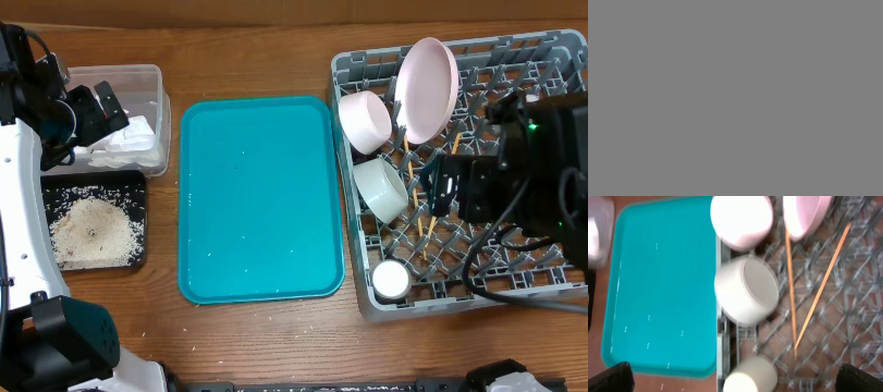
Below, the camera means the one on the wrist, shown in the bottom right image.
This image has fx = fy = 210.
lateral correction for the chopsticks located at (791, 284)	right
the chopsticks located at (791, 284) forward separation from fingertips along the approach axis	0.310 m
